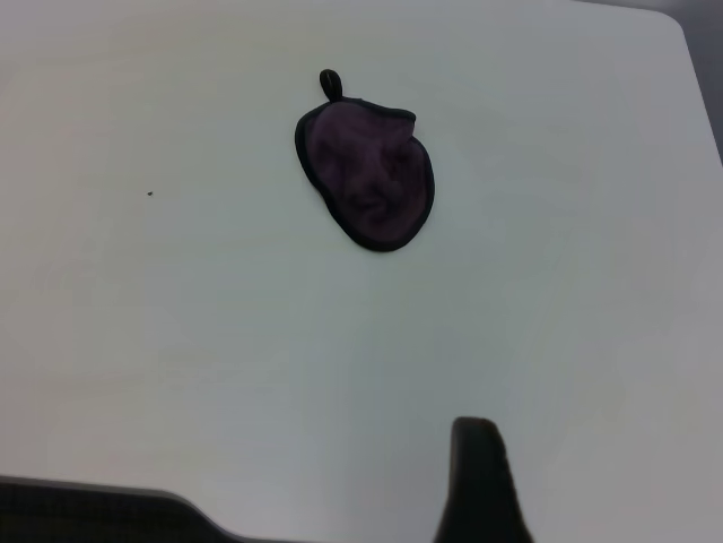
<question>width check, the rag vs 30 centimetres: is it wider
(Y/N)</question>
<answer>N</answer>
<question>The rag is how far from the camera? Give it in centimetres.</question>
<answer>58</answer>
